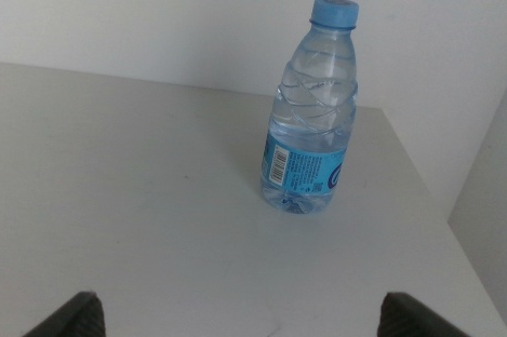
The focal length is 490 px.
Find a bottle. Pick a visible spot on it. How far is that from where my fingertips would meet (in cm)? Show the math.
Where the fingertips would meet: pixel (245, 324), depth: about 11.9 cm
Bottle: pixel (312, 111), depth: about 36.5 cm
Forward = object depth - fingertip depth = 36.5 - 11.9 = 24.6 cm
Right of the fingertips: about 6.4 cm
Down from the fingertips: about -9.3 cm
Total distance = sqrt(forward^2 + right^2 + down^2) = sqrt(24.6^2 + 6.4^2 + (-9.3)^2) = 27.1 cm
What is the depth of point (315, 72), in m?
0.354
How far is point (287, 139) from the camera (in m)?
0.383
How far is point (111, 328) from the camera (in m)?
0.299
